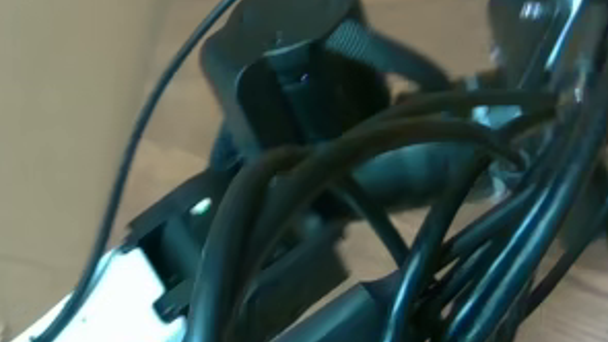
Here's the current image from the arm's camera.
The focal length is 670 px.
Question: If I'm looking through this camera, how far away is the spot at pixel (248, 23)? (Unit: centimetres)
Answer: The depth is 27.3 cm.

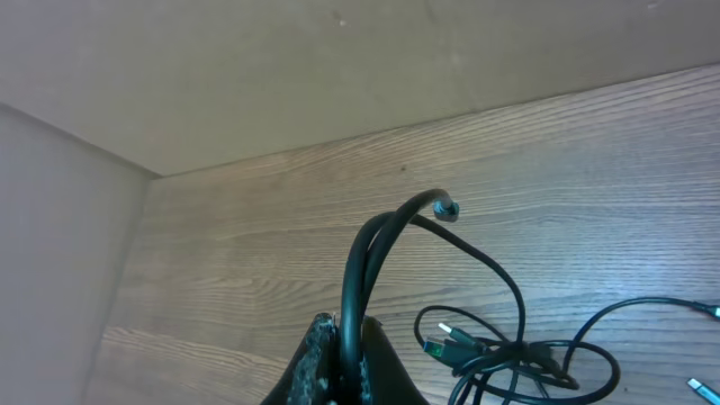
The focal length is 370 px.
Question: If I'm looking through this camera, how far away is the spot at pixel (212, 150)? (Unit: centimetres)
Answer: The depth is 77.8 cm.

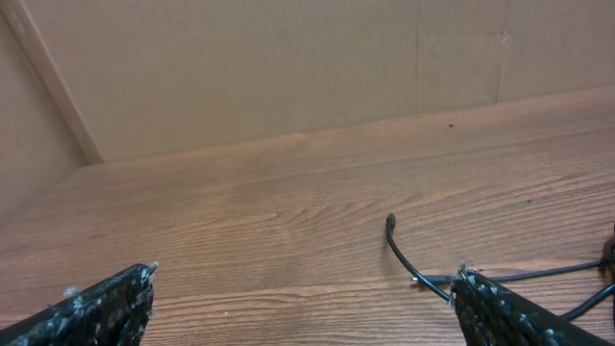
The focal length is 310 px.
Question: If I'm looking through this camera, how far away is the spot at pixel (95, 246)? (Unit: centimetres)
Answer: The depth is 41.3 cm.

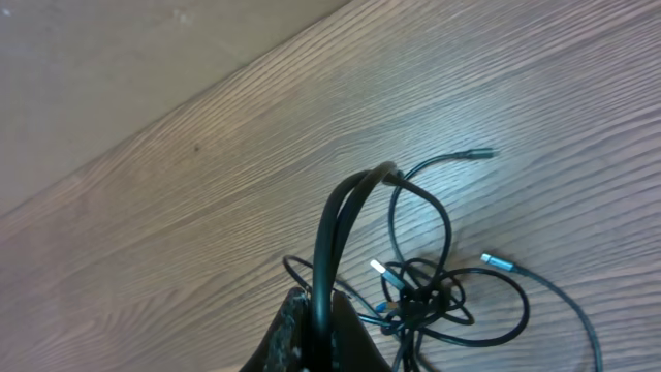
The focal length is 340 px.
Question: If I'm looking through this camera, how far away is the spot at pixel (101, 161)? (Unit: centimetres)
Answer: The depth is 56.2 cm.

